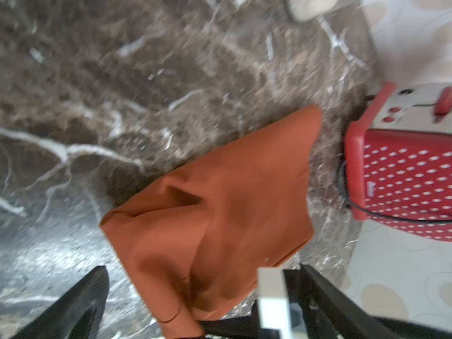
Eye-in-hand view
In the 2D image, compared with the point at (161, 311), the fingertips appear higher.
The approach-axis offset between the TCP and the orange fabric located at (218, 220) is 4.2 inches.
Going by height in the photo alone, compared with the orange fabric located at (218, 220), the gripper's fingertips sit lower.
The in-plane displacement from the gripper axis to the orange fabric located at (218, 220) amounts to 0.7 inches to the right and 2.3 inches down.
